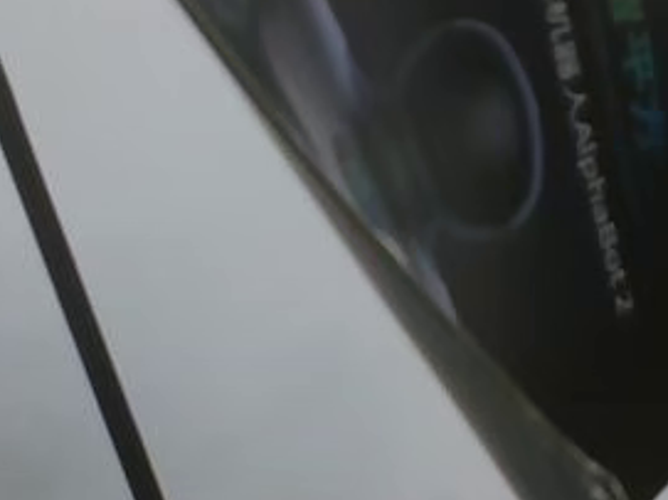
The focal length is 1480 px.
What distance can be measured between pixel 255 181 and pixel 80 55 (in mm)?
113

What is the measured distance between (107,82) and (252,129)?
10.3 cm

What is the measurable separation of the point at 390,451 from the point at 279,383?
0.095m

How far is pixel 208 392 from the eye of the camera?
0.544 metres

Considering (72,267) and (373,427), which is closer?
(72,267)

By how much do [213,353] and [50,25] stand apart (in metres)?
0.129

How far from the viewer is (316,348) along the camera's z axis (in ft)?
2.074

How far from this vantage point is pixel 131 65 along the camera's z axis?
566mm

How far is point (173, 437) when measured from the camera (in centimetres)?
51.3

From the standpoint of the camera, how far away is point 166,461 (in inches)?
19.89

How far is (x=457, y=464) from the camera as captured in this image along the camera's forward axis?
729 mm

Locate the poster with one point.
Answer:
(536,43)

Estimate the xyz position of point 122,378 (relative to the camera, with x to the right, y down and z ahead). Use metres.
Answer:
(-0.071, 0.043, 0.497)

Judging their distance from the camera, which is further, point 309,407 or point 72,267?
point 309,407

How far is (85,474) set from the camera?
0.464 meters

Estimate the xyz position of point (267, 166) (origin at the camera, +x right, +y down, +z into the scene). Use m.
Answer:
(-0.028, -0.035, 0.639)

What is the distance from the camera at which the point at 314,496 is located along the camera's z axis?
1.936 ft
